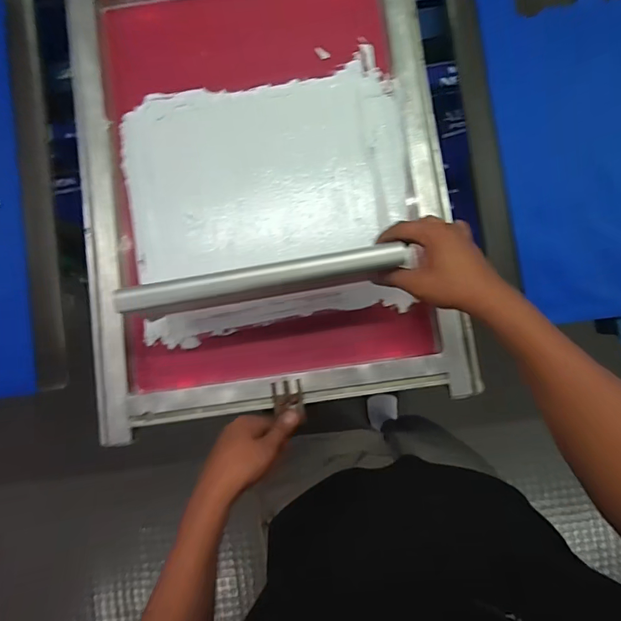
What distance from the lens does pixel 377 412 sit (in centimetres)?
130.1

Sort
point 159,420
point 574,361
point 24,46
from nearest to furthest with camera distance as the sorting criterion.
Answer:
point 574,361, point 159,420, point 24,46

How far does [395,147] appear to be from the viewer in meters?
0.558

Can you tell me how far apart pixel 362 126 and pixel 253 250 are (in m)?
0.226

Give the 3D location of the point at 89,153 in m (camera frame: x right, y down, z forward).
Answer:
(-0.300, -0.215, 0.556)

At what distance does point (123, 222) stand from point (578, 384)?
56.4cm

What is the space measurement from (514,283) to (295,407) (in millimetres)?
345

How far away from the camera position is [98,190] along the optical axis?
556 mm

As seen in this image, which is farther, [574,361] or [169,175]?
[169,175]

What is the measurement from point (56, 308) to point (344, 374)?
1.395 ft

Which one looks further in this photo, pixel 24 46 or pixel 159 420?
pixel 24 46

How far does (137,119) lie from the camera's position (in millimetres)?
576

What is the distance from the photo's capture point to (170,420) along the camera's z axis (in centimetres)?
53.7

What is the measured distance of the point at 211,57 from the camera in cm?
58.8

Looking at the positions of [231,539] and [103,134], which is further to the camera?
[231,539]

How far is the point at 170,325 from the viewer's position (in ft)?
1.837

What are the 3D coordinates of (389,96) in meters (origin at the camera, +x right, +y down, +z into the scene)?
(0.111, -0.303, 0.567)

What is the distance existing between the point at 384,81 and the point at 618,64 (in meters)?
0.324

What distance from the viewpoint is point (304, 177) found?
566 millimetres

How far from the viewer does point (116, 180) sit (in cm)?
56.6

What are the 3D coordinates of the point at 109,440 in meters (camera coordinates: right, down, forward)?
(-0.254, 0.163, 0.537)

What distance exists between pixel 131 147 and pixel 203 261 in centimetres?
19.2

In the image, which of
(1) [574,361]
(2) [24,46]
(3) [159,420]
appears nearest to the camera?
(1) [574,361]
